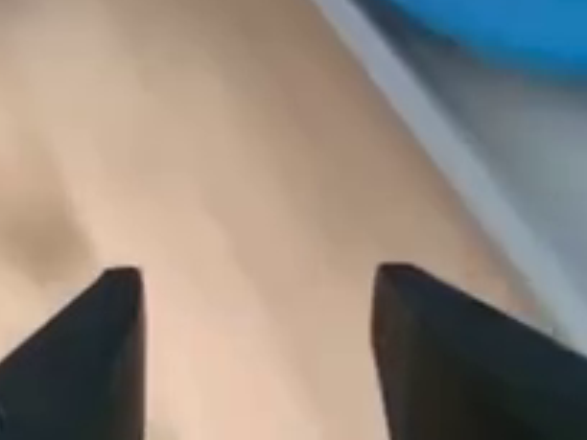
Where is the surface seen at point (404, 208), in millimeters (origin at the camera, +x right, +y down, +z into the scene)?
(35, -4, 316)

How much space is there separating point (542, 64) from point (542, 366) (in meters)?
0.237

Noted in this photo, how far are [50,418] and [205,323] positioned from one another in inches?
9.85

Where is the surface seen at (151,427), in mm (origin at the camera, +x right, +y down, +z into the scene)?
(-47, 67, 305)

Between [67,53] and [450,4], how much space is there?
6.70 inches

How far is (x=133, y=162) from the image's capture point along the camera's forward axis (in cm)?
36.1

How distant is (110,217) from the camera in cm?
35.1

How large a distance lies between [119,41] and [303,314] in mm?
158

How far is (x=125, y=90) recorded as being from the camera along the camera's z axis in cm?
38.1

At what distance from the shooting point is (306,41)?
1.191 ft

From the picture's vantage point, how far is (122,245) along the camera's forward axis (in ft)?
1.127

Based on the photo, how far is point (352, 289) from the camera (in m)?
0.308

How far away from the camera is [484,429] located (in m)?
0.081

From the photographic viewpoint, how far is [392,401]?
10.2 centimetres

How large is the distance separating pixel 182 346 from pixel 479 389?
0.795ft

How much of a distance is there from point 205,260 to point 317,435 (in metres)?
0.076

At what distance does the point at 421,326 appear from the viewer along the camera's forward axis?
0.093m

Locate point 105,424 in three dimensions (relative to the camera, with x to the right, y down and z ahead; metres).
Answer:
(-0.015, 0.016, 0.074)
